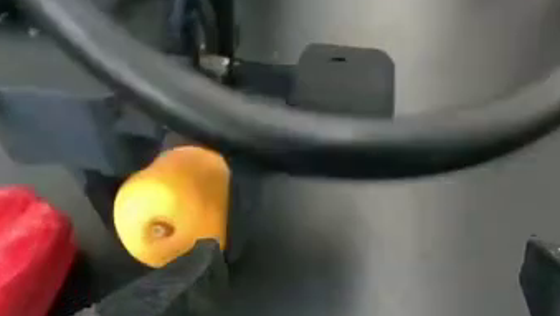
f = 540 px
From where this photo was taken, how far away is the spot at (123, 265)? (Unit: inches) 11.1 inches
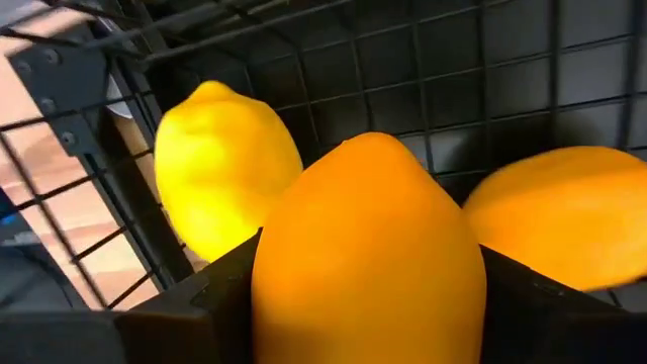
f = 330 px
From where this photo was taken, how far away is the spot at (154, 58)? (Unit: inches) 6.0 inches
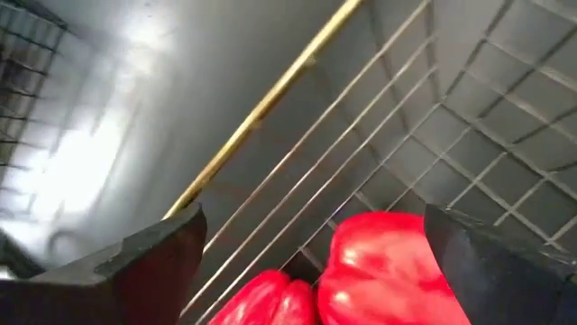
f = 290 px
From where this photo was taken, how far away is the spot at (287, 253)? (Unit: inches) 8.5 inches
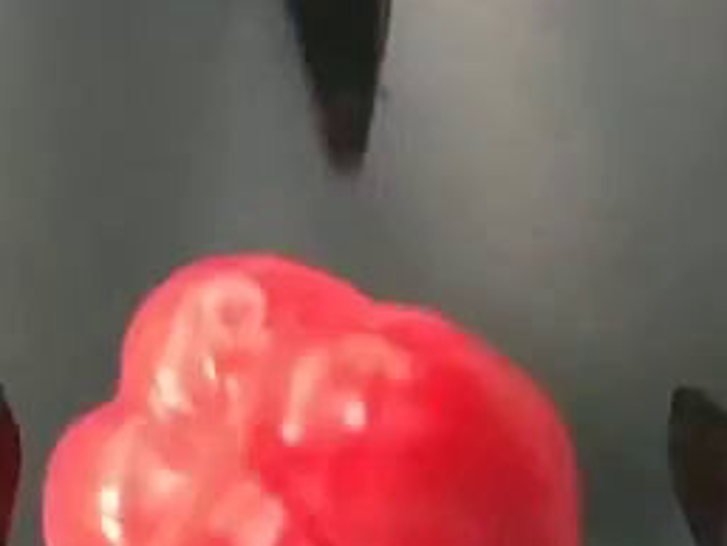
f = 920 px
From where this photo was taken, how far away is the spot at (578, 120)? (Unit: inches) 8.9 inches
